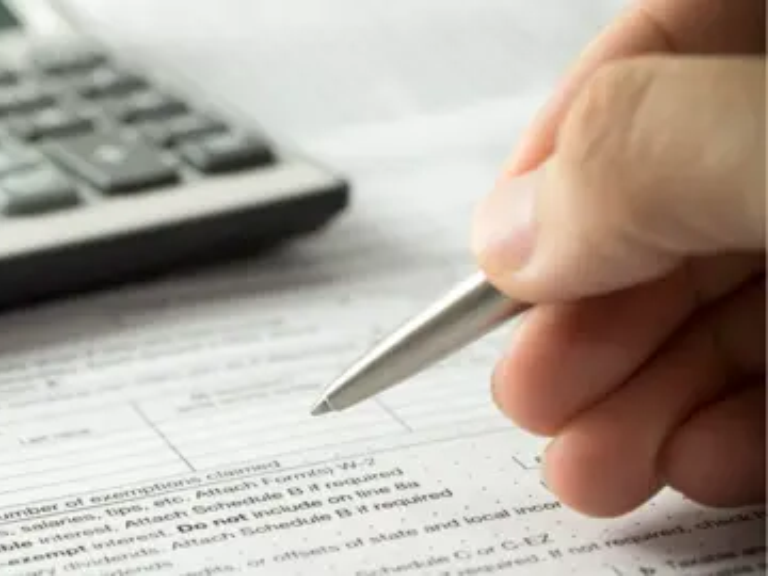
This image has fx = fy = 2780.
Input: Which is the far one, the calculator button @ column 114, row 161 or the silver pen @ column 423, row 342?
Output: the calculator button
